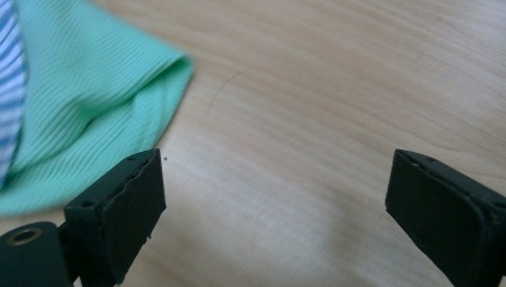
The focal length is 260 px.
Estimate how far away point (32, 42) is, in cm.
12.8
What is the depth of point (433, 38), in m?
0.16
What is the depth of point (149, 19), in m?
0.17
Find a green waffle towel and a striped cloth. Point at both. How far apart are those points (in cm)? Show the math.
Green waffle towel: at (110, 75), depth ≈ 12.8 cm
Striped cloth: at (13, 71), depth ≈ 12.6 cm
Offset in the image plane ≈ 4.6 cm
Depth offset = 12.8 - 12.6 = 0.2 cm
Distance = √(offset in the image plane² + depth offset²) = √(4.6² + 0.2²) = 4.6 cm
